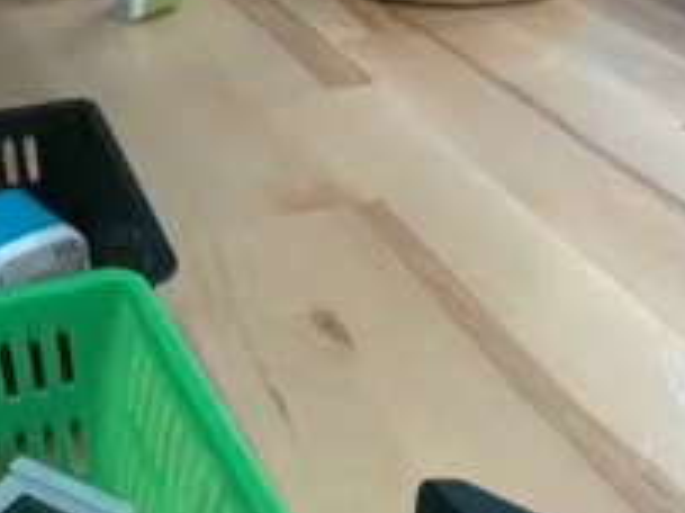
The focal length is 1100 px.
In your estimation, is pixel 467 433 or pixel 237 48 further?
pixel 237 48

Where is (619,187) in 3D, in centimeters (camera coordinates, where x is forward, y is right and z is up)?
(42.3, 9.4, 2.3)

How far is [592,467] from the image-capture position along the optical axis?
29.2cm

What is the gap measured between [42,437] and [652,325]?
18.4 centimetres

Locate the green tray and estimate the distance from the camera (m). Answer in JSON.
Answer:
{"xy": [136, 399], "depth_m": 0.246}

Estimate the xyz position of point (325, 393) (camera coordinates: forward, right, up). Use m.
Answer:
(0.312, -0.005, -0.038)

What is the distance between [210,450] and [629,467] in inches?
5.07

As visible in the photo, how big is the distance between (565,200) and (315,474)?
16.9 cm

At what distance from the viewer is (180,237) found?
38.2cm

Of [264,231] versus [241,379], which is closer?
[241,379]

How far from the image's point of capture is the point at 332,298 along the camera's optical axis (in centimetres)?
35.3

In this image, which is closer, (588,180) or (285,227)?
(285,227)

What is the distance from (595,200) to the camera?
413mm

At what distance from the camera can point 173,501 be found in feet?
0.748

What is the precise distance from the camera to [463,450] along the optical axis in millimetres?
295

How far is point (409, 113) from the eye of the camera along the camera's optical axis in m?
0.475

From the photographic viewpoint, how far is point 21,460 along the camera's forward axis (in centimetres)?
25.0

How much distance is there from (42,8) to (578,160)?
297mm
